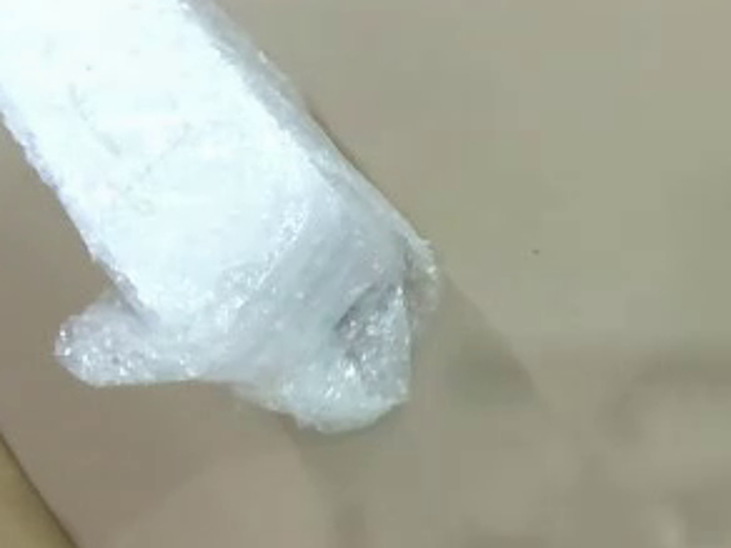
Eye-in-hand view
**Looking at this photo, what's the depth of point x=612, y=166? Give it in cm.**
About 24.8 centimeters.

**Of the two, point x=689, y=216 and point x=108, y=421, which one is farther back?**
Point x=108, y=421.

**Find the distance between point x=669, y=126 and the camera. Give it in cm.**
About 24.6 centimeters.

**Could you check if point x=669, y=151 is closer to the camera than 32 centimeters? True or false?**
True.

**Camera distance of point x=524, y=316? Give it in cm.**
About 24.7 centimeters.

